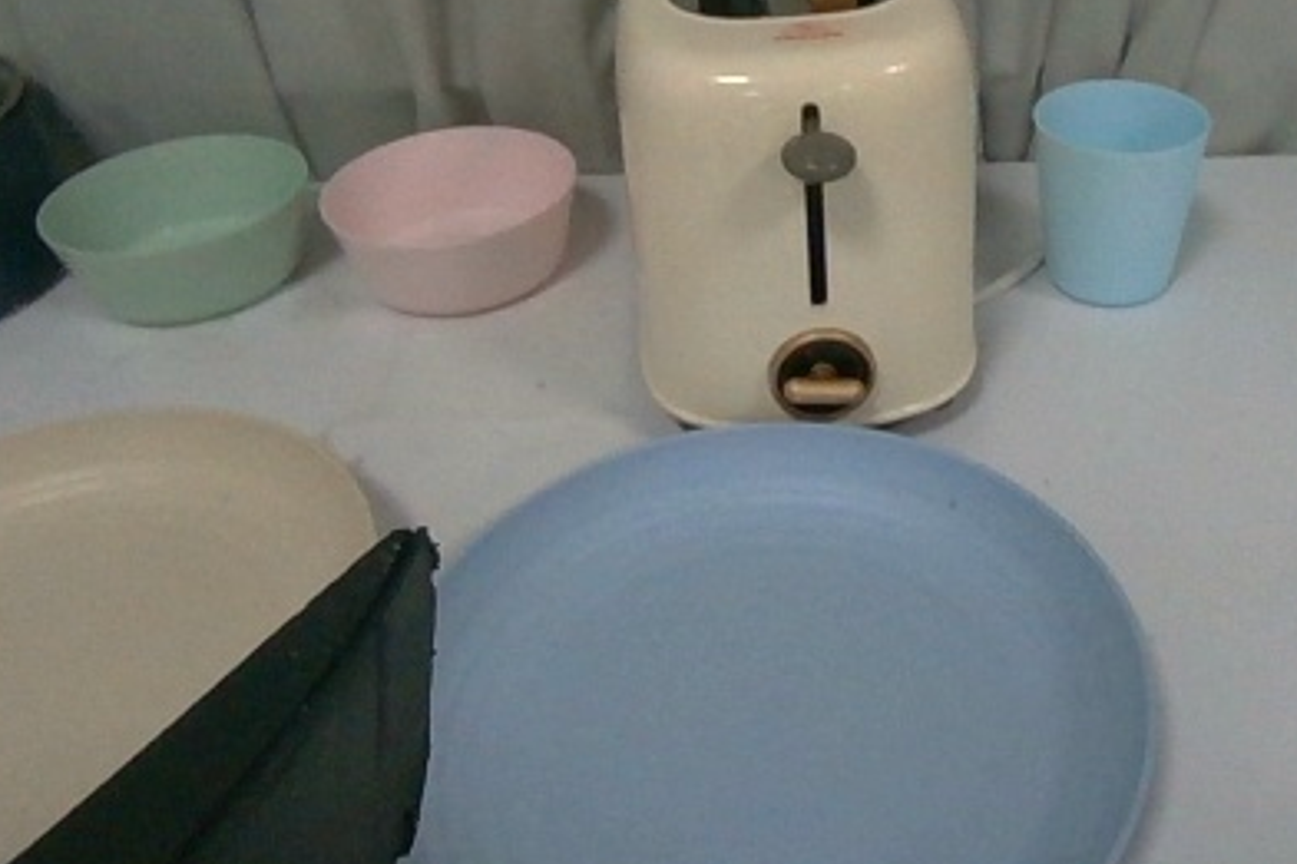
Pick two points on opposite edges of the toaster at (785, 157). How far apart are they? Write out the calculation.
Real size ~ 12.6 cm
Endpoints: (623, 157), (974, 157)
Size in the image = 974 - 623 = 351 px
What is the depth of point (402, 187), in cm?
66.9
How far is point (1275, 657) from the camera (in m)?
0.42
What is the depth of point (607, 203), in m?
0.70
